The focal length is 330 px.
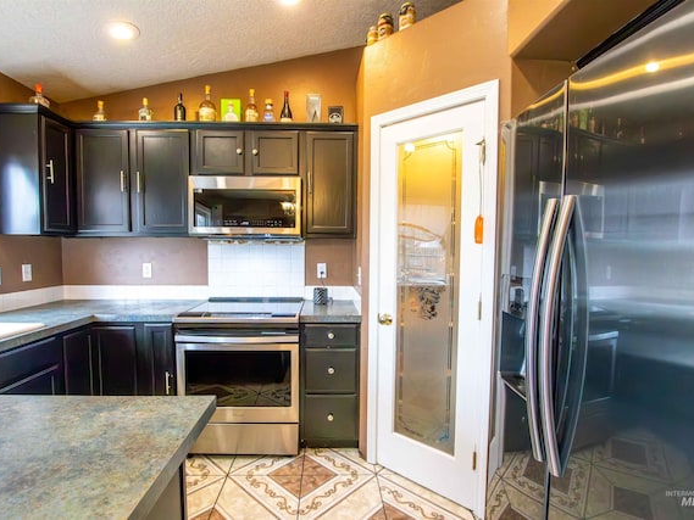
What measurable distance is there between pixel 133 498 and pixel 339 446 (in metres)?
1.91

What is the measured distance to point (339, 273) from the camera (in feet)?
9.05

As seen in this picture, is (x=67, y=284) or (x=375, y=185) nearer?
(x=375, y=185)

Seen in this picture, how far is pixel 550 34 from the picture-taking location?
1.31 metres

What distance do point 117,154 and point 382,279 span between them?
2.13 m

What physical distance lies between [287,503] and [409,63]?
2476 mm

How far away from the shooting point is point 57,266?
2.60 metres

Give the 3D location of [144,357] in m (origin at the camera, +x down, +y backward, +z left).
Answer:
(0.65, -2.13, 1.35)

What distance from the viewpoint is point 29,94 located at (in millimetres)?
2344

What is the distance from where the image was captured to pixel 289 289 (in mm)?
2750

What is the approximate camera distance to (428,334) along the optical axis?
1.88m

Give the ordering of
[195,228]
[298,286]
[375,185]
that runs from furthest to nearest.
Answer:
[298,286], [195,228], [375,185]

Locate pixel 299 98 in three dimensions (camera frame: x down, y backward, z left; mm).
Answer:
(-1326, -2664, 394)

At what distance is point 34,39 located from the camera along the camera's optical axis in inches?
74.3

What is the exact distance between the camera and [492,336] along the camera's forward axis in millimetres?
1595

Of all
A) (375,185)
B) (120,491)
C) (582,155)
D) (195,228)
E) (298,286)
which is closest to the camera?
(120,491)

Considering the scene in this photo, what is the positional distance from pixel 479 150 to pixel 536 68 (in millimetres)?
401

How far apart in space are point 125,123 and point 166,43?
0.64 m

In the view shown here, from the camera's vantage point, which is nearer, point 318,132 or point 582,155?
point 582,155

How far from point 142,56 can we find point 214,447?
106 inches

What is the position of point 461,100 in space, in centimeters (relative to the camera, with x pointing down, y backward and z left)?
(-78, -162, -56)

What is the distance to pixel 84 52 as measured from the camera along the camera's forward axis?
2.07 metres
